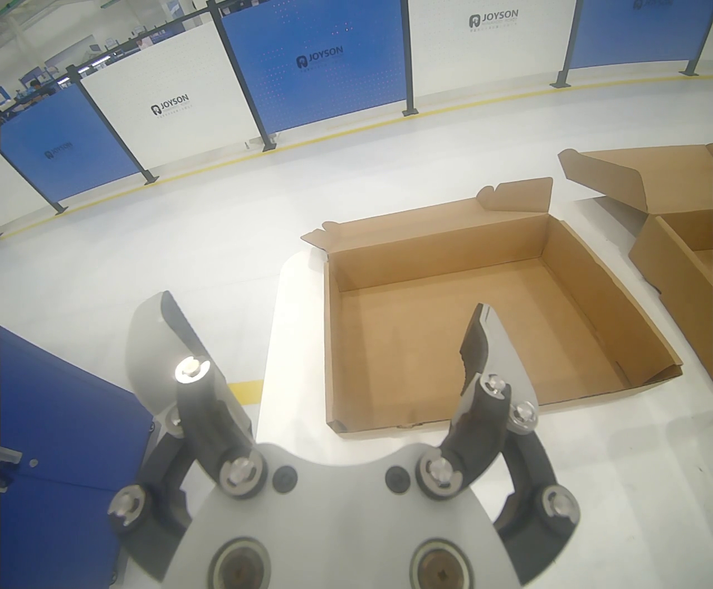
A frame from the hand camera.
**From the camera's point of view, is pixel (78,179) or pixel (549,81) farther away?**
pixel (78,179)

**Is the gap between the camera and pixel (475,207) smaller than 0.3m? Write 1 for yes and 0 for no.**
0

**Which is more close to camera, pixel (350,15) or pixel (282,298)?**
pixel (282,298)

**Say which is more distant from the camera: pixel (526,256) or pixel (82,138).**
pixel (82,138)

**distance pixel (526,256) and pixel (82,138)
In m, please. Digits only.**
4.37

